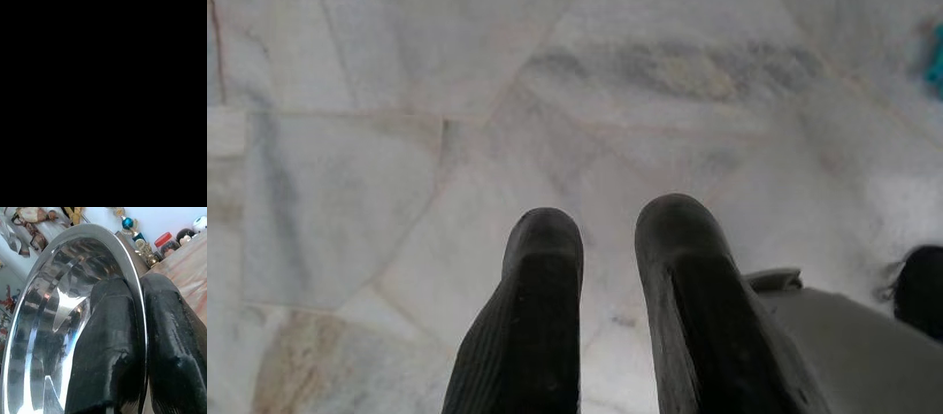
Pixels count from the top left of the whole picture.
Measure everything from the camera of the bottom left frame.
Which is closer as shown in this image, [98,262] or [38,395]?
[98,262]

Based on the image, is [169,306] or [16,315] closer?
[169,306]

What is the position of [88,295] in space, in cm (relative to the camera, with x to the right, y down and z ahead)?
(-1.0, -1.0, 16.9)

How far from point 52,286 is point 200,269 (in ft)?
1.513

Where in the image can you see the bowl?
(47, 336)

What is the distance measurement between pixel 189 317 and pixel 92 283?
103 millimetres

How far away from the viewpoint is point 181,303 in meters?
0.069

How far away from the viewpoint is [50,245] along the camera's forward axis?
161 mm

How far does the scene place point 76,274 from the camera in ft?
0.549

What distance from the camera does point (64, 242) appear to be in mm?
150

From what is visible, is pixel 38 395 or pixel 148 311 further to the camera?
pixel 38 395

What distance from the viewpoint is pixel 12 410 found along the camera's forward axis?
177mm

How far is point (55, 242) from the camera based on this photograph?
15.7cm

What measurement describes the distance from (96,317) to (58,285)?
11.8cm

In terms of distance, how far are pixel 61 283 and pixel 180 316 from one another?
12.8 centimetres

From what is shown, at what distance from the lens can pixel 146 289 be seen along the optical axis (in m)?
0.079

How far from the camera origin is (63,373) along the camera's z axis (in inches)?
7.26

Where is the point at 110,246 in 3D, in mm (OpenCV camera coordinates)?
(3, -28, 104)
